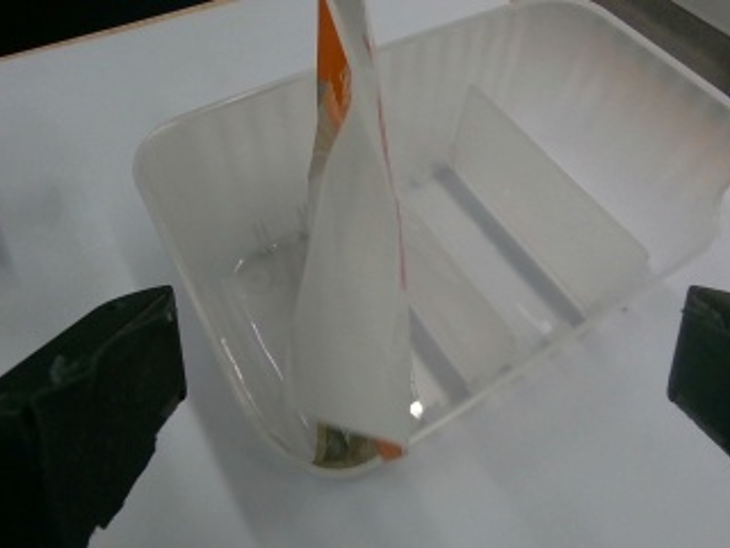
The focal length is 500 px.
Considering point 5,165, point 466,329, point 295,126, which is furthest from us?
point 5,165

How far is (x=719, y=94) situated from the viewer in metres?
0.208

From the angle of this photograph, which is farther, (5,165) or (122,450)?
(5,165)

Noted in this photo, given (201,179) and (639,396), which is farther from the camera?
(639,396)

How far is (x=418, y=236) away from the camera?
277 mm

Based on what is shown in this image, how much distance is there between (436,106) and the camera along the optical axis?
0.852 ft

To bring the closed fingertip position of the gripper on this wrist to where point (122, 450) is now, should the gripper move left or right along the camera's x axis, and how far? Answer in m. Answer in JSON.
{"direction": "left", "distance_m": 0.047}

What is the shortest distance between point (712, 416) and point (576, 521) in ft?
0.514

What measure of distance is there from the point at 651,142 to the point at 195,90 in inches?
11.00

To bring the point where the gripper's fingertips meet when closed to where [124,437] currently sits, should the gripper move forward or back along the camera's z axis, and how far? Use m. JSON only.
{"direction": "back", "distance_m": 0.041}

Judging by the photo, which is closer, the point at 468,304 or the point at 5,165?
the point at 468,304

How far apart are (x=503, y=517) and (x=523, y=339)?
0.275 ft

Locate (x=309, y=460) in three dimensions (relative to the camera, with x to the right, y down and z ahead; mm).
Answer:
(-24, 81, 216)

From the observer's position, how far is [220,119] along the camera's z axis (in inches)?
7.89

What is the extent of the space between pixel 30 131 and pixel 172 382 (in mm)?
309

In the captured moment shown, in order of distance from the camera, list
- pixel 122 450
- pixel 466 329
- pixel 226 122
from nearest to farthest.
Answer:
1. pixel 122 450
2. pixel 226 122
3. pixel 466 329

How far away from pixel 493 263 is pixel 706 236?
9.9 cm

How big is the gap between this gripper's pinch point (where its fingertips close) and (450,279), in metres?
0.155

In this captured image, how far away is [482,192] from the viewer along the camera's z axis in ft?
0.938

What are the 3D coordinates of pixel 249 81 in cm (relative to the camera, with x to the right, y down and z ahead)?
(-7.9, -13.2, 34.2)

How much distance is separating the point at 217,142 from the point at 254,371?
10.5 centimetres

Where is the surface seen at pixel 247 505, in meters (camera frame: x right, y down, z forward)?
(-0.049, 0.096, 0.207)

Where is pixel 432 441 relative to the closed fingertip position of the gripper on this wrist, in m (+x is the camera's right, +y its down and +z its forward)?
(0.018, 0.069, 0.110)

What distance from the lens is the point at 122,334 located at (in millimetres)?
71

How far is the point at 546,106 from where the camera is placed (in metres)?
0.281

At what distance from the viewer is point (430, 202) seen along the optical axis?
28.9cm

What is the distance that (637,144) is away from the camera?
24.7 cm
